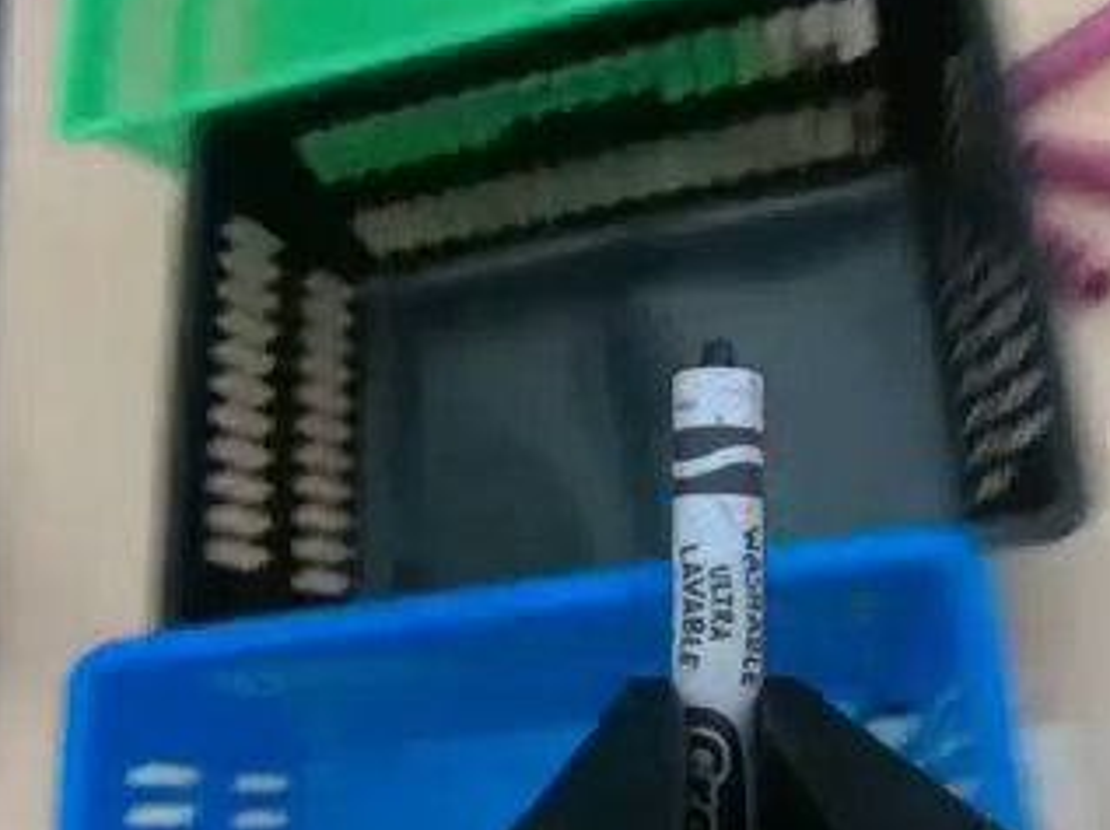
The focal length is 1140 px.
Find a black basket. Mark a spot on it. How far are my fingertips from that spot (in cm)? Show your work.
Where the fingertips would meet: pixel (733, 716), depth ~ 10.9 cm
Black basket: pixel (702, 166), depth ~ 23.7 cm
Forward = object depth - fingertip depth = 23.7 - 10.9 = 12.8 cm
Right of the fingertips ~ 0.6 cm
Down from the fingertips ~ -9.3 cm
Straight-line distance = sqrt(forward**2 + right**2 + down**2) = sqrt(12.8**2 + 0.6**2 + (-9.3)**2) = 15.8 cm
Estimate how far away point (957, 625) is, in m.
0.155
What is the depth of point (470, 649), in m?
0.185
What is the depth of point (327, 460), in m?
0.239
